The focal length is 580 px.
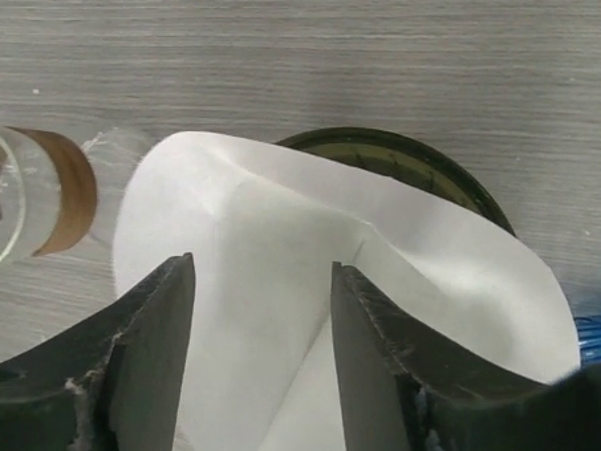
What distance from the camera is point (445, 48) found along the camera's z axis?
323mm

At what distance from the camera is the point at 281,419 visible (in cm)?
14.9

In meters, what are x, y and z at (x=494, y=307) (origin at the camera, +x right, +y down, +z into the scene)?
(0.045, 0.019, 0.136)

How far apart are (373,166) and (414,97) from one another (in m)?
0.171

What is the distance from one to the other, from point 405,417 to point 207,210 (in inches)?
3.65

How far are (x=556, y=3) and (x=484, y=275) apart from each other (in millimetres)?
235

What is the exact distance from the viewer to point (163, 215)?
0.152m

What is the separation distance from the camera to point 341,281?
0.130 meters

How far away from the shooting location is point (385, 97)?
334 mm

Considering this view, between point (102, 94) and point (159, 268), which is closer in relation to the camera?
point (159, 268)

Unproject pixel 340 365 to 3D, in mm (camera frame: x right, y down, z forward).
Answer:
(8, 29, 120)

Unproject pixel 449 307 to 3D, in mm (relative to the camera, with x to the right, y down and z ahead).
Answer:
(35, 19, 139)

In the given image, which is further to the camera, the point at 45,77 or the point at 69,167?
the point at 45,77

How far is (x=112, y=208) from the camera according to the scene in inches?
15.18

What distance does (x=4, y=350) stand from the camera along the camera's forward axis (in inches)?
16.61

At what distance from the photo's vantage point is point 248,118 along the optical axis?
0.357 m

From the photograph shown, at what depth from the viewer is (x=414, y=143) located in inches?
6.59

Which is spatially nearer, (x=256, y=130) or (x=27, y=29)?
(x=256, y=130)

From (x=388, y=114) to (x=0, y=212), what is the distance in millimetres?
227

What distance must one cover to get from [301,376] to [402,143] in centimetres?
7.2

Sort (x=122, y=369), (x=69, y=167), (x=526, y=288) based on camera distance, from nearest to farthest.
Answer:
(x=122, y=369), (x=526, y=288), (x=69, y=167)

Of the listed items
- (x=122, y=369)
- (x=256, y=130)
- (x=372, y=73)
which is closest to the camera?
(x=122, y=369)

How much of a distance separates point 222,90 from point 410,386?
0.312 meters
